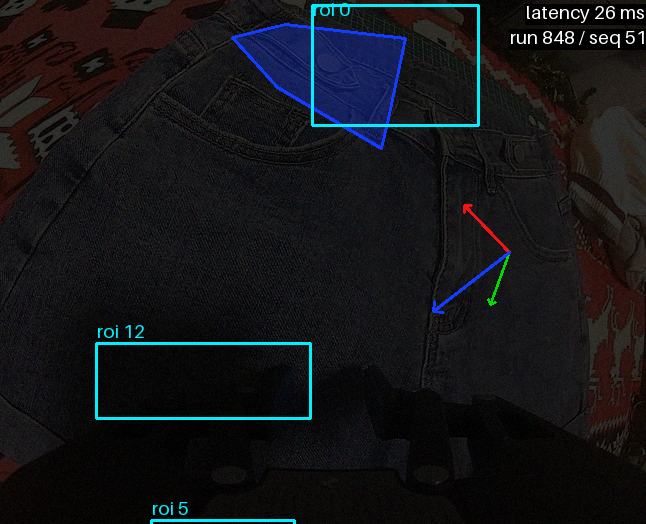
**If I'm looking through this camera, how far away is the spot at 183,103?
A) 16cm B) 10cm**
A

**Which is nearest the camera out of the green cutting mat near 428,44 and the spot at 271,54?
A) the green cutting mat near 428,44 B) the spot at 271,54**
B

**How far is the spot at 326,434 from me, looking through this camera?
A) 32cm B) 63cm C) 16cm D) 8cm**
C

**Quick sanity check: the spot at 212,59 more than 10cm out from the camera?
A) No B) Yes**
B

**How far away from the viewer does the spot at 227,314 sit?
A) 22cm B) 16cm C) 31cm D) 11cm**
B

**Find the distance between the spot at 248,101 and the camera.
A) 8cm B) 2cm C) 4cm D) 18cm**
D

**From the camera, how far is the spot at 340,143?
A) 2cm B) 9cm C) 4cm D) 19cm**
D

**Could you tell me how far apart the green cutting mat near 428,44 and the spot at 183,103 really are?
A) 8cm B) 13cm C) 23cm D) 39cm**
C

